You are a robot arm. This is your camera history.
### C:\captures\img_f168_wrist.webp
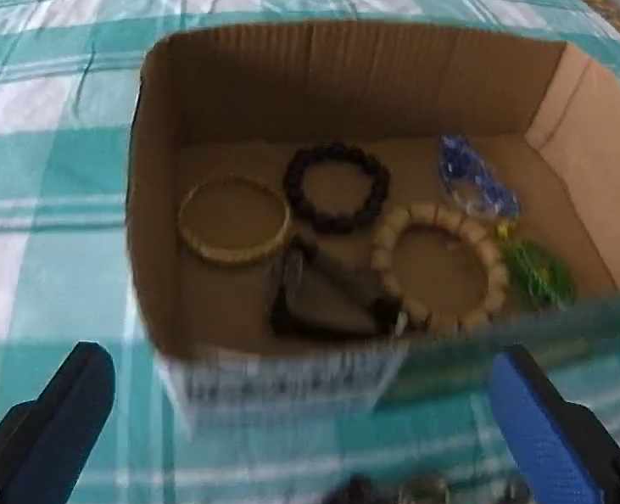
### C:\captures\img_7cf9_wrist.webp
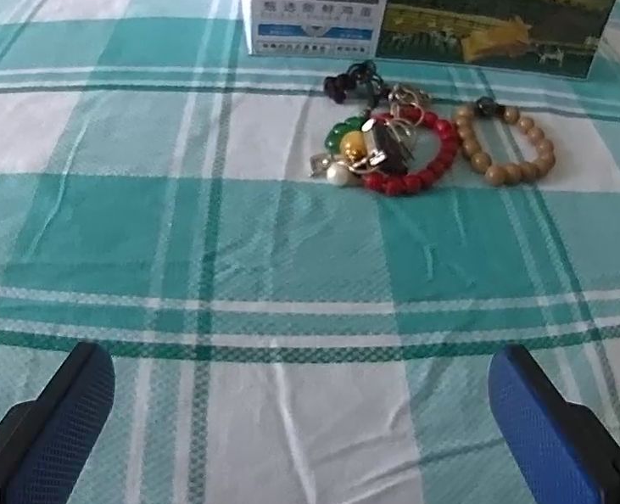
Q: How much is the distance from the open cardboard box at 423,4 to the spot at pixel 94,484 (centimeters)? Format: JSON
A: {"result_cm": 32}
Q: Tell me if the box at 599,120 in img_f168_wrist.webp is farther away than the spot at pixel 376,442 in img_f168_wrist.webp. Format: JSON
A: {"result": true}
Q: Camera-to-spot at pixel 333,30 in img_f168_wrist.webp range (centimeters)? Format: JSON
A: {"result_cm": 29}
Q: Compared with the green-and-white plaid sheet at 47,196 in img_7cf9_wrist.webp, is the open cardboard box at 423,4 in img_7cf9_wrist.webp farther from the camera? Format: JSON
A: {"result": true}
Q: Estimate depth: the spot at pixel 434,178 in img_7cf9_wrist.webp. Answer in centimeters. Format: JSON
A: {"result_cm": 27}
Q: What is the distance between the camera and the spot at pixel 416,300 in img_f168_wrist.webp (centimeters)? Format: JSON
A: {"result_cm": 28}
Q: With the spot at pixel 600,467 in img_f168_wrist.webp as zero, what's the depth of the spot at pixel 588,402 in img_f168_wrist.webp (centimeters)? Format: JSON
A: {"result_cm": 19}
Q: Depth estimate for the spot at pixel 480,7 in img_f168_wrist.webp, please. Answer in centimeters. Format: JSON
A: {"result_cm": 56}
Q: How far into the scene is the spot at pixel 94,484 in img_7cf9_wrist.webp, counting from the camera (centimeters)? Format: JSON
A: {"result_cm": 16}
